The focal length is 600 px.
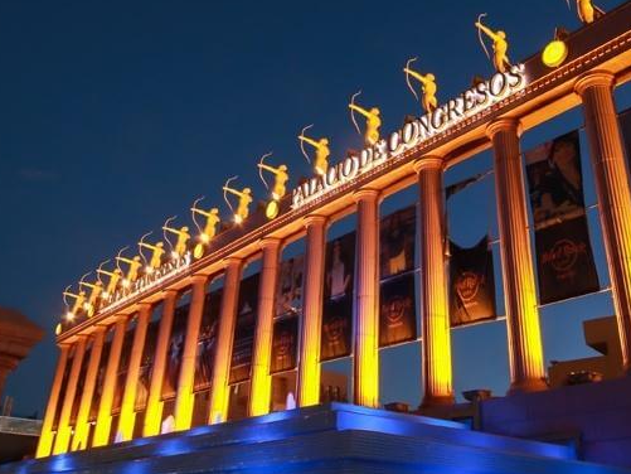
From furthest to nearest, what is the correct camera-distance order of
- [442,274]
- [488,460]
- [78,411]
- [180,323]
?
[78,411] > [180,323] > [442,274] > [488,460]

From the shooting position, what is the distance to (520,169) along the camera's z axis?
1336 centimetres

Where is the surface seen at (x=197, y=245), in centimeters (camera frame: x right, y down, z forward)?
(-460, 33, 2458)

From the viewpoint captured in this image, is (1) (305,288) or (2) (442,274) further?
(1) (305,288)

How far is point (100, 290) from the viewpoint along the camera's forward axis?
32.1m

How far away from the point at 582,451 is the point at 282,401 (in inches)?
877

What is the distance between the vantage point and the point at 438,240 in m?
14.5

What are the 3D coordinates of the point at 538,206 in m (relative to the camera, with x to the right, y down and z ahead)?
(4.84, -0.67, 12.52)

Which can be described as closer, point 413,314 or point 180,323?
point 413,314

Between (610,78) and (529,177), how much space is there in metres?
2.68

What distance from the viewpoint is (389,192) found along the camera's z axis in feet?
57.8

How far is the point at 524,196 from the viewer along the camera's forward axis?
13073 millimetres

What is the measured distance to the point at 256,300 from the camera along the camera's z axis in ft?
68.0

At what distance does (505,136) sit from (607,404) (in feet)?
22.5

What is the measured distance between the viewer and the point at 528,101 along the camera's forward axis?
1343cm

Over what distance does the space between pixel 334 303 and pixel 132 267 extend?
14731 mm

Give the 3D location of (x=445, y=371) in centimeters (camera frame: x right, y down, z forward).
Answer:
(292, 301, 1316)

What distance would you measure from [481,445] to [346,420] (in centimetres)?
204

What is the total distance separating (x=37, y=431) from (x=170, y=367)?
32862 mm

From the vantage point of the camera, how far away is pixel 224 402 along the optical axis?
20.6 m

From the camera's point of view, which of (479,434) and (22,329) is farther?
(22,329)

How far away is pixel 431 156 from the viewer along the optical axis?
15500 mm

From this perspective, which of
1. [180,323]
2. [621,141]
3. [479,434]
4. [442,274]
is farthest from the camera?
[180,323]
